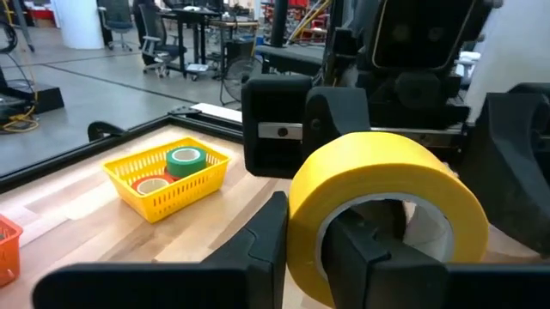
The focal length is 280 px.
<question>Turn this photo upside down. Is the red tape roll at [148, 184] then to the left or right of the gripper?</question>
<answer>right</answer>
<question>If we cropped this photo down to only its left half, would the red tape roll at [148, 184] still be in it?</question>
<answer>yes</answer>
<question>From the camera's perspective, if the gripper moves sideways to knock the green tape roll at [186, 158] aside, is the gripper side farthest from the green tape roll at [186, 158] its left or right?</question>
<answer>right</answer>
